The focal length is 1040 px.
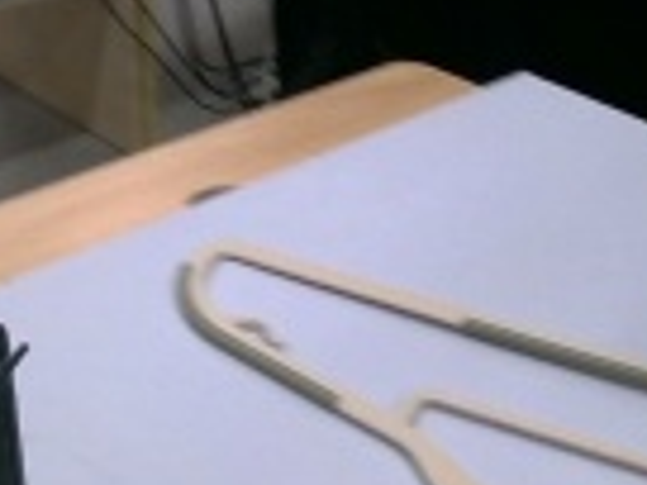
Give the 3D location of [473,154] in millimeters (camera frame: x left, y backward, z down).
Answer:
(-88, -606, -50)

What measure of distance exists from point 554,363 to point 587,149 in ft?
0.701

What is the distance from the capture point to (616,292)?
49.1cm

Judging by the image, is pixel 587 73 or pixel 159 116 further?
pixel 159 116

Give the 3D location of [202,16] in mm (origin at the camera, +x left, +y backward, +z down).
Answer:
(225, -1984, -421)

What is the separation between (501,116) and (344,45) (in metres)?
0.963

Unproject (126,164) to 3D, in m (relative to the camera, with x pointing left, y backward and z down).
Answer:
(0.115, -0.616, -0.045)

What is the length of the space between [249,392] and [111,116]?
5.024 feet

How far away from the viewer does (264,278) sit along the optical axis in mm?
486

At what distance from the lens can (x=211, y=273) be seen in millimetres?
489

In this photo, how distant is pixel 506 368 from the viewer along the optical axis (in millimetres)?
438

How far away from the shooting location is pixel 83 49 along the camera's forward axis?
6.142 feet

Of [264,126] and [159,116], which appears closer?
[264,126]

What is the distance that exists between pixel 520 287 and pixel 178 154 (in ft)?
0.791

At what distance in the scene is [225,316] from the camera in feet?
1.487

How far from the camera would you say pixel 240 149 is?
63.8 cm

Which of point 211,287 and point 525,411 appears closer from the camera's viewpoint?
point 525,411

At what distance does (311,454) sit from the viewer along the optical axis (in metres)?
0.388

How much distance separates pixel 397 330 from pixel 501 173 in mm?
165

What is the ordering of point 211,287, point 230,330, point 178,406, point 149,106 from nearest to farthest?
point 178,406, point 230,330, point 211,287, point 149,106

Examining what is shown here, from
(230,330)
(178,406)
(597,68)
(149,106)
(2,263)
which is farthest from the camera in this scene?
(149,106)

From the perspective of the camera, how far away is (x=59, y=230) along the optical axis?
55.2cm

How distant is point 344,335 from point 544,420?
9.6 cm
